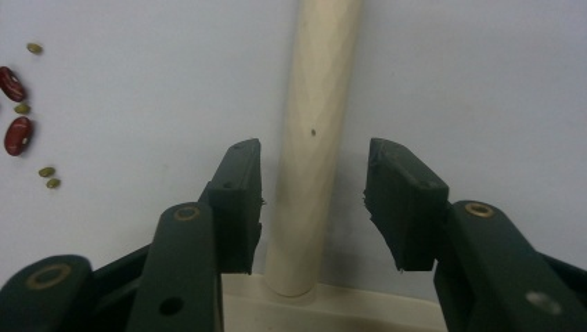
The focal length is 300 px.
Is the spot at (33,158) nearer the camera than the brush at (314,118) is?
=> No
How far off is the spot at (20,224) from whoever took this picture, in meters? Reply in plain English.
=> Along the camera's viewing axis, the spot at (20,224) is 0.131 m out.
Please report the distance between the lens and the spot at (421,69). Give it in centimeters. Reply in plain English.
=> The range from the camera to the spot at (421,69) is 12.0 cm.
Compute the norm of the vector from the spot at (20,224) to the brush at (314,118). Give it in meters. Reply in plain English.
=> As the crow flies, the spot at (20,224) to the brush at (314,118) is 0.136 m.
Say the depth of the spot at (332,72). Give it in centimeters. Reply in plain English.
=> The camera sees the spot at (332,72) at a depth of 10.5 cm.
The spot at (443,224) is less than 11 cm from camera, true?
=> Yes
